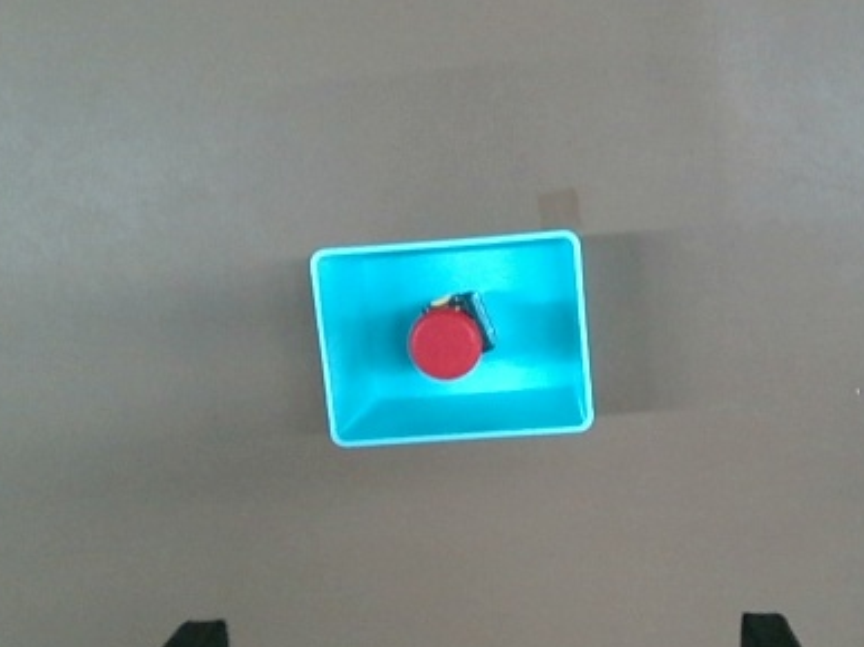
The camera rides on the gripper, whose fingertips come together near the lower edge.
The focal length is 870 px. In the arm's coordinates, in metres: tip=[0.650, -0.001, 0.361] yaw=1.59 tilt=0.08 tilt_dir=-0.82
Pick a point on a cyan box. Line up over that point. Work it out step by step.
Cyan box: pixel (539, 369)
Going straight down, the gripper lands at: (564, 326)
Offset right in the image ≈ -0.016 m
Offset up in the image ≈ -0.027 m
Image right, in the arm's axes = (cos(yaw), sin(yaw)) = (cos(1.59), sin(1.59)) = (-0.019, 1.000)
Image up, in the arm's axes = (-sin(yaw), cos(yaw)) = (-1.000, -0.019)
Move = offset right × image right + offset up × image up = -0.016 × (-0.019, 1.000) + (-0.027) × (-1.000, -0.019) = (0.027, -0.015) m
Target = tip + move = (0.650, -0.001) + (0.027, -0.015) = (0.677, -0.016) m
Length of the move = √(0.027² + (-0.015)²) = 0.031 m
Lined up to begin with (within 0.02 m)? 0.031 ≥ 0.02, so no
